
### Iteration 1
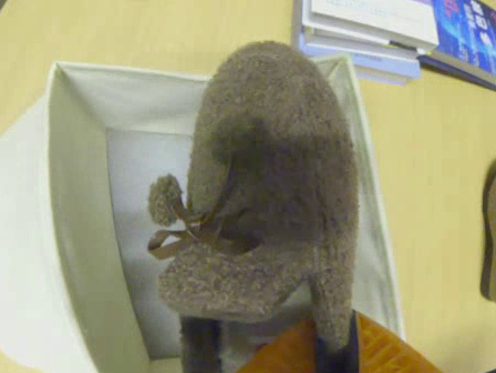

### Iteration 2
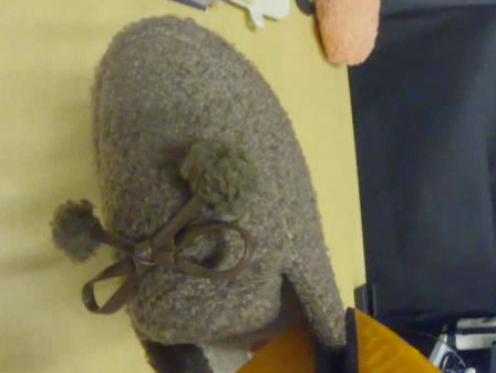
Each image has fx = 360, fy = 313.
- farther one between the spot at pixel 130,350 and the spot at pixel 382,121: The spot at pixel 382,121.
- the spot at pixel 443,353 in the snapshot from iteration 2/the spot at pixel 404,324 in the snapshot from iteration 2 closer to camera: The spot at pixel 443,353 in the snapshot from iteration 2.
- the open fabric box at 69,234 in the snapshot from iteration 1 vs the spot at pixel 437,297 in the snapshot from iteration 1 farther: The spot at pixel 437,297 in the snapshot from iteration 1.
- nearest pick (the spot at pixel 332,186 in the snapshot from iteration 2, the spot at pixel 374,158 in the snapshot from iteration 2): The spot at pixel 332,186 in the snapshot from iteration 2.
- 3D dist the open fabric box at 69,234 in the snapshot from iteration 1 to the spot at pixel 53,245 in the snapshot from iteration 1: 27 mm.
